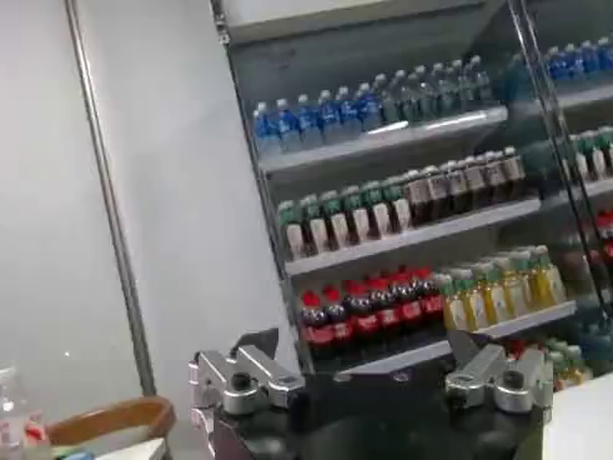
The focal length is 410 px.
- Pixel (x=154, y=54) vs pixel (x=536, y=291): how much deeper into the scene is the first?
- Close to 0.63 meters.
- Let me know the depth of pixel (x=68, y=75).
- Close to 1.94 meters.
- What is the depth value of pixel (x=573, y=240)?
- Pixel (x=573, y=240) sits about 1.25 meters away.
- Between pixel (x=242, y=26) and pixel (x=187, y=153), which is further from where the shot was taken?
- Pixel (x=187, y=153) is deeper.
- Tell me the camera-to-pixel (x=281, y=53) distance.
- About 1.38 meters.
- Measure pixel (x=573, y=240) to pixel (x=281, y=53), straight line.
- approx 1.13 meters
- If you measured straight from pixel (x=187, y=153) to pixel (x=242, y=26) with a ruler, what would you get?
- I get 0.78 meters.
